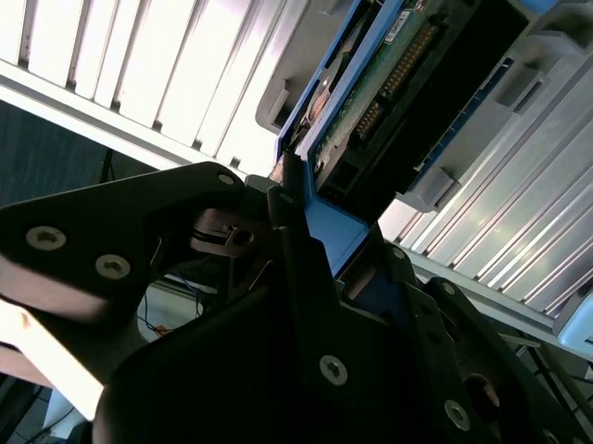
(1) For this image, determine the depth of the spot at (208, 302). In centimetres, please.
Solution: ~124.5 centimetres
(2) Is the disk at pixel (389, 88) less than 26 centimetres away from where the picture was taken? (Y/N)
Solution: Y
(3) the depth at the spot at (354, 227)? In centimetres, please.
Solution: ~12.9 centimetres
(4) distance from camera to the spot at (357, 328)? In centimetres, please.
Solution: ~8.5 centimetres
